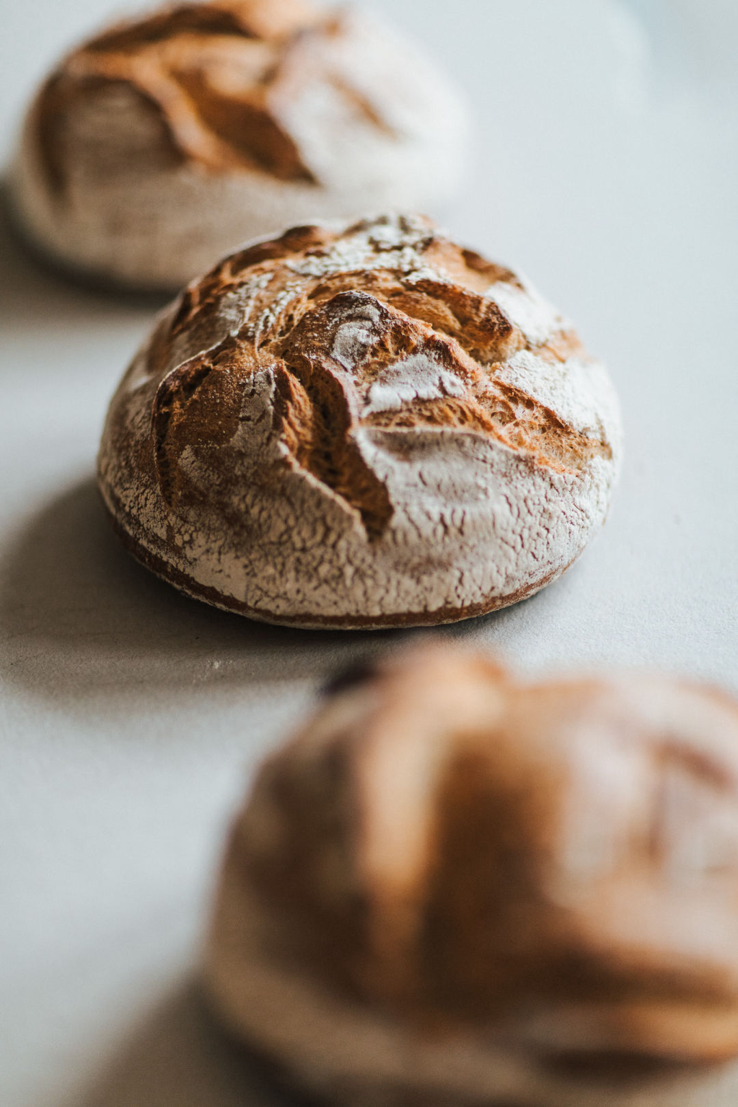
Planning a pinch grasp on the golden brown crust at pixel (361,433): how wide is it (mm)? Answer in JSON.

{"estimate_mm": 195}

